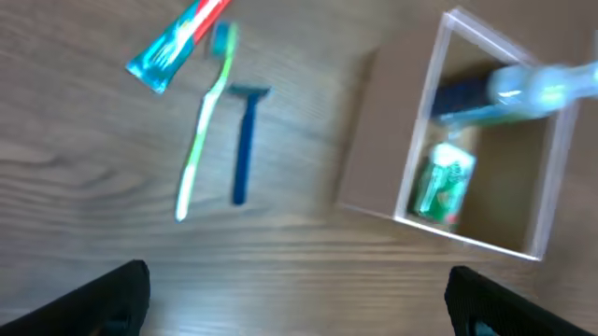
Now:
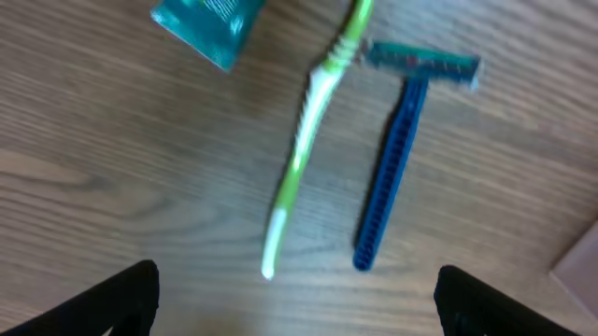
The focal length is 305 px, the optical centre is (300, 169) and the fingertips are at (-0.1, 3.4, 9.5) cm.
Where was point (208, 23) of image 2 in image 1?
[155, 70]
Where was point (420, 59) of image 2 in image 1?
[251, 88]
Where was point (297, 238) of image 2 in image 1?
[198, 192]
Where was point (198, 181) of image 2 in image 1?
[134, 159]
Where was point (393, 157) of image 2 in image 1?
[247, 138]
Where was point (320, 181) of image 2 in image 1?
[210, 154]
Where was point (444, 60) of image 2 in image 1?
[260, 88]
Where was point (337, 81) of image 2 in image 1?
[216, 101]
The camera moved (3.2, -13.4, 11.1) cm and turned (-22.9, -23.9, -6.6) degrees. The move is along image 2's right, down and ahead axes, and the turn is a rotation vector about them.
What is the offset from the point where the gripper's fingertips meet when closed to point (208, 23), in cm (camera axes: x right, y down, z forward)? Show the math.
Match in image 1: (155, 70)
Lens distortion: small
Corrected for the turn = (155, 70) rotated by (22.9, 23.9, 6.6) degrees = (297, -87)
Shift in y = -87 − 23 = -110 px
Pixels from centre = -87 − 169 = -256 px
Depth = (focal length × move down − pixels from centre × move ahead) / shift = (305 × (-13.4) − (-256) × 11.1) / (-110) = (-4087 − (-2841.6)) / (-110) = -1245.4 / (-110) = 11.3 cm
Right of the camera = (x − centre x) × depth / focal length = (208 − 300) × 11.3 / 305 = -3.4 cm
Down from the camera = (y − centre y) × depth / focal length = (23 − 169) × 11.3 / 305 = -5.4 cm
Offset = (right, down, depth) − fingertips = (-3.4, -5.4, 11.3) − (-0.1, 3.4, 9.5) = (-3.3, -8.8, 1.8) cm
Would the fingertips close on that exact spot? no
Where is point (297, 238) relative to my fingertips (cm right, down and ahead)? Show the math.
Match in image 1: (198, 192)
Lens distortion: small
Corrected for the turn = (198, 192) rotated by (22.9, 23.9, 6.6) degrees = (334, 62)
Shift in y = 62 − 238 = -176 px
Pixels from centre = 62 − 169 = -107 px
Depth = (focal length × move down − pixels from centre × move ahead) / shift = (305 × (-13.4) − (-107) × 11.1) / (-176) = (-4087 − (-1187.7)) / (-176) = -2899.3 / (-176) = 16.5 cm
Right of the camera = (x − centre x) × depth / focal length = (297 − 300) × 16.5 / 305 = -0.2 cm
Down from the camera = (y − centre y) × depth / focal length = (238 − 169) × 16.5 / 305 = 3.7 cm
Offset = (right, down, depth) − fingertips = (-0.2, 3.7, 16.5) − (-0.1, 3.4, 9.5) = (-0.1, 0.3, 7.0) cm
Would the fingertips close on that exact spot? no
